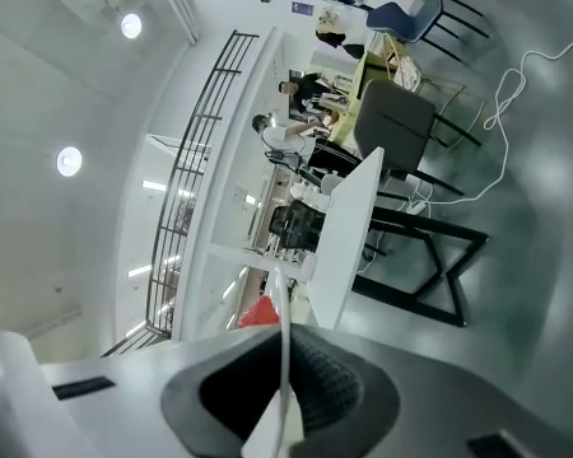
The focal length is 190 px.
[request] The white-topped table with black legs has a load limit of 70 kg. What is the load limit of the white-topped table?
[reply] 70 kg
[request] Taking depth into account, what's the distance between point [403, 304] and the table at [345, 242]? Tell me briefly.
[reply] I get 43 cm.
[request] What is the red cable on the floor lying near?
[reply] The cable on the floor is white, not red; it lies near the chairs and table.
[request] Distance of point [210, 84] from the lens? Tell me briefly.
[reply] 389 cm, roughly.
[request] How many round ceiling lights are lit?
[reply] Two round lights.
[request] Work out how far the table at [345, 242] is from the camera's viewpoint. Tell me briefly.
[reply] I'd say 75 cm.
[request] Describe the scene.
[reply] A sideways wide-angle view shows a bright indoor workspace with a white-topped table on black legs, several chairs and a shiny grey-green floor. Two people are near a cluttered yellow-green table, and a balcony with a dark railing runs above. Part of a grey gripper fills the near edge of the view.
[request] Is point [262, 78] in front of point [446, 261], as seen from the camera?
[reply] nope
